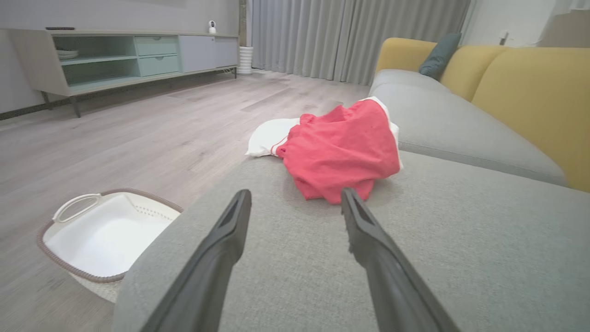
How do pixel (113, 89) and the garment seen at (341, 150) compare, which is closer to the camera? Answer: garment seen at (341, 150)
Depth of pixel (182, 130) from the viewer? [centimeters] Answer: 140.3
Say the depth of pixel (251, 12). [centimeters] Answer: 346.2
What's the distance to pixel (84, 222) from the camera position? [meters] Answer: 0.562
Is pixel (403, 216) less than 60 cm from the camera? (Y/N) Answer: Y
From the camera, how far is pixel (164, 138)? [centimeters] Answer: 128.9
